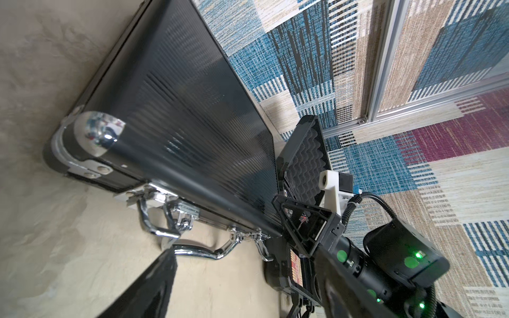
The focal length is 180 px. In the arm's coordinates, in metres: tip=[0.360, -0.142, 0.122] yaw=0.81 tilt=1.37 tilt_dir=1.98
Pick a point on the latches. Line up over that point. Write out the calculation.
Latches: pixel (154, 195)
Going straight down, the gripper lands at: (124, 268)
Offset right in the image ≈ -0.025 m (measured parallel to the ground, though from here the point appears right of the landing spot)
Offset up in the image ≈ 0.035 m
Image right, in the arm's axes = (cos(yaw), sin(yaw)) = (cos(0.81), sin(0.81)) = (0.689, 0.724)
Image up, in the arm's axes = (-sin(yaw), cos(yaw)) = (-0.724, 0.689)
Move = offset right * image right + offset up * image up = -0.025 * (0.689, 0.724) + 0.035 * (-0.724, 0.689) = (-0.043, 0.006) m
Target = tip + move = (0.360, -0.142) + (-0.043, 0.006) = (0.317, -0.136) m
Length of the move = sqrt((-0.043)^2 + 0.006^2) = 0.043 m
Lined up already (within 0.02 m)? 0.043 >= 0.02, so no
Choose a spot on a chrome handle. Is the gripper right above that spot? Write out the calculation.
Chrome handle: pixel (192, 252)
Going straight down, the gripper lands at: (124, 268)
Offset right in the image ≈ 0.064 m
Offset up in the image ≈ 0.020 m
Image right, in the arm's axes = (cos(yaw), sin(yaw)) = (cos(0.81), sin(0.81)) = (0.689, 0.724)
Image up, in the arm's axes = (-sin(yaw), cos(yaw)) = (-0.724, 0.689)
Move = offset right * image right + offset up * image up = 0.064 * (0.689, 0.724) + 0.020 * (-0.724, 0.689) = (0.030, 0.060) m
Target = tip + move = (0.360, -0.142) + (0.030, 0.060) = (0.390, -0.082) m
Length of the move = sqrt(0.030^2 + 0.060^2) = 0.067 m
Lined up (within 0.02 m)? 0.067 >= 0.02, so no
